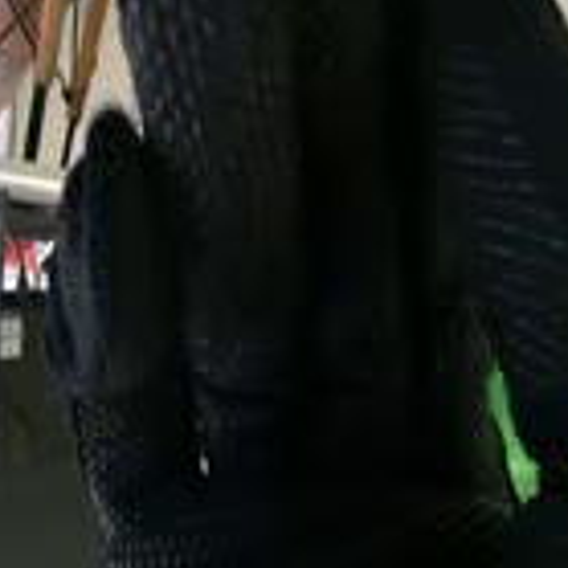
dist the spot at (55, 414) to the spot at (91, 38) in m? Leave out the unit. 0.429
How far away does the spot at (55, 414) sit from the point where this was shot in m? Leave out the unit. 0.783
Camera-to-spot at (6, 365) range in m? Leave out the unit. 0.740
